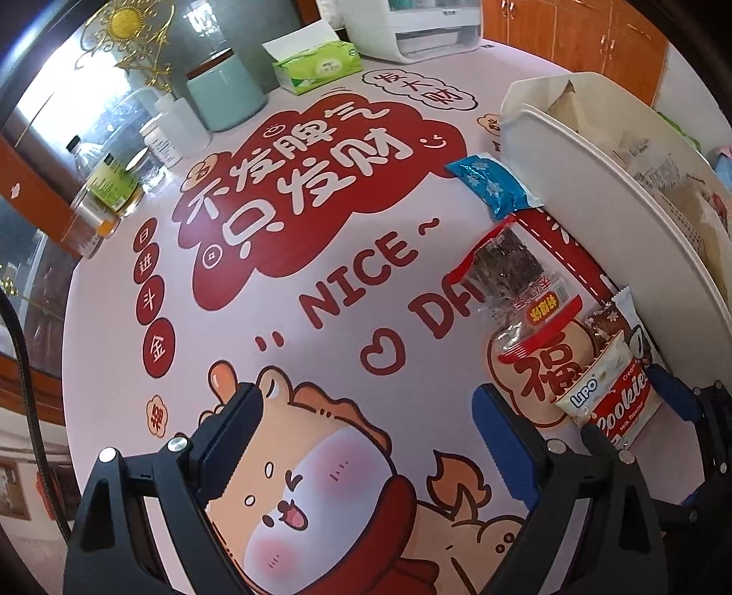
[request] Quick check: how far is the pink tablecloth near (348, 284) from the spot at pixel (457, 449)? Measure in m. Round it.
[reply] It comes to 0.13 meters.
[request] Given the spot at pixel (537, 403) and the pink tablecloth near (348, 284), return the one farther from the camera.
[reply] That would be the pink tablecloth near (348, 284).
[request] Do you think the spot at pixel (418, 105) or the spot at pixel (462, 379) is closer to the camera?
[reply] the spot at pixel (462, 379)
[request] How far apart are the spot at pixel (330, 479) and the spot at pixel (286, 505) in real space, point to point? Measure in m. Round it.
[reply] That's roughly 0.04 meters.
[request] What's the length of the vector from the spot at pixel (537, 403) to the spot at pixel (594, 270)? Measure in m. Round it.
[reply] approx 0.12 meters
[request] Give the depth of the spot at pixel (594, 270) relative to the camera. Measure in m. Round it.
[reply] Roughly 0.17 meters from the viewpoint.
